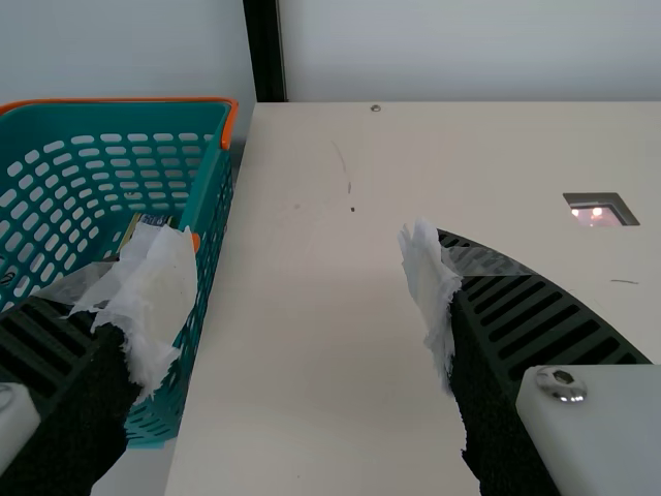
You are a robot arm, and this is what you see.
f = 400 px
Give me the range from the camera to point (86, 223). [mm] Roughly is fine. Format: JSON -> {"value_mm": 518}
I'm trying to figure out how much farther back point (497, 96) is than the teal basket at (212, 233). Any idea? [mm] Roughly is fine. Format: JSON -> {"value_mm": 213}
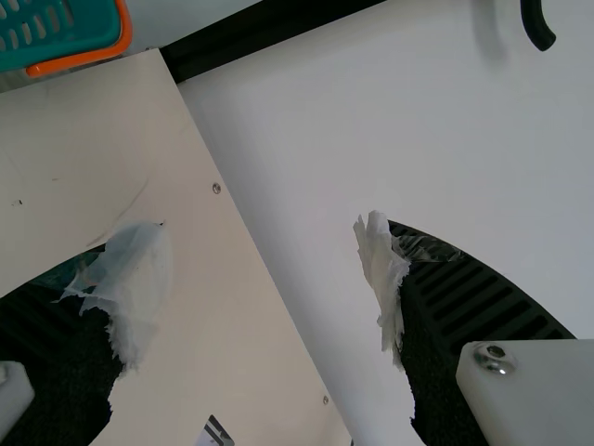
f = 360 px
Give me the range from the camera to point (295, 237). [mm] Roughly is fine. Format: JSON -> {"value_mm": 496}
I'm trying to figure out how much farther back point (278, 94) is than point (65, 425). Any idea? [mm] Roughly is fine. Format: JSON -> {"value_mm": 316}
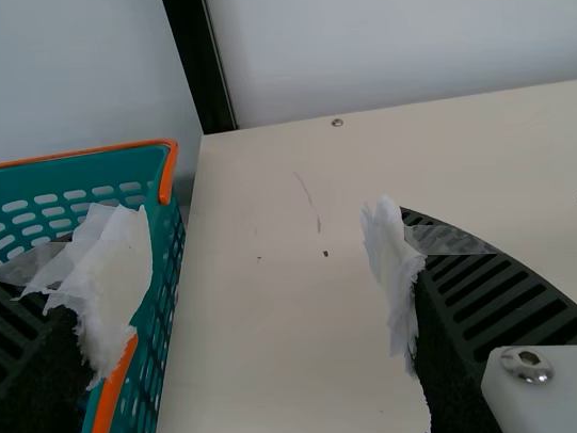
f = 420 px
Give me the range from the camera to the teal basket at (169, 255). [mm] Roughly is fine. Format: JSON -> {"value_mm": 337}
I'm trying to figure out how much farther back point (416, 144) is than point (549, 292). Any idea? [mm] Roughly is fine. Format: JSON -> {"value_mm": 337}
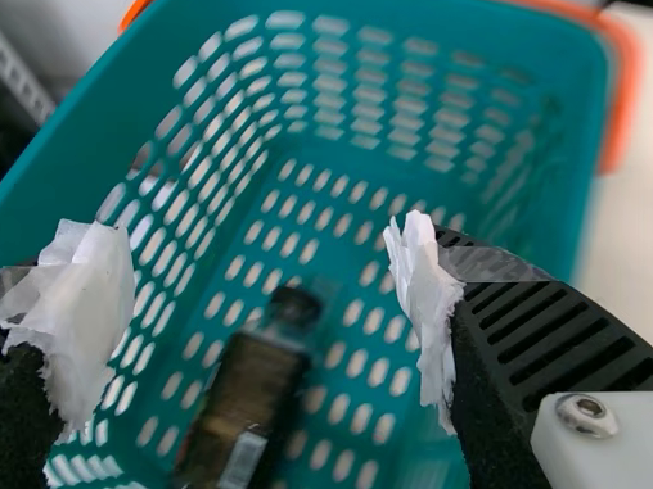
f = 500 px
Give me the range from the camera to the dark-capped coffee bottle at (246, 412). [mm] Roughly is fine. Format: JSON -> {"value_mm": 316}
